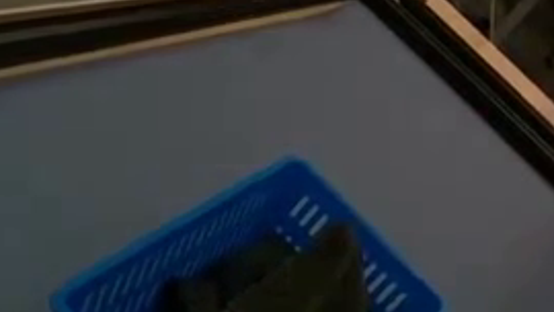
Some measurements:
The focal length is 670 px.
What distance separates the blue basket at (177, 282) from the camera? Give it in centimeters. Reply in plain English. (Use 'missing' if it's out of view.)
Answer: Approximately 30.7 cm.
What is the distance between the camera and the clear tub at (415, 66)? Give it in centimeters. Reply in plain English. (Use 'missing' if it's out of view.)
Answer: missing
Report the depth value at the spot at (538, 218). Give it in centimeters. Reply in plain English.
Answer: Approximately 55.2 cm.
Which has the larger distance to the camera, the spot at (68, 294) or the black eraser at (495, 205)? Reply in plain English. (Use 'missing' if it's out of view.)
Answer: missing
